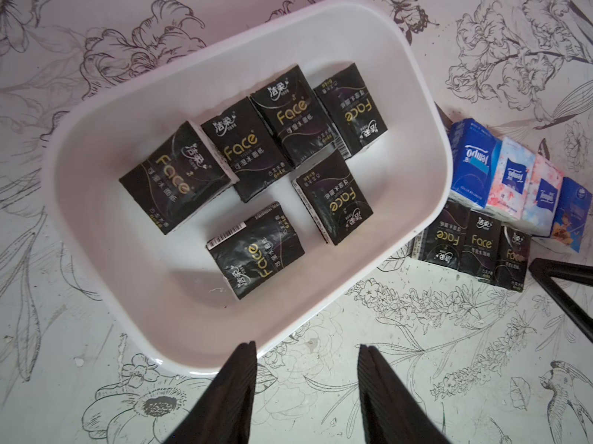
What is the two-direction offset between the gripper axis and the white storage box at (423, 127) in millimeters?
Right: 91 mm; up: 59 mm.
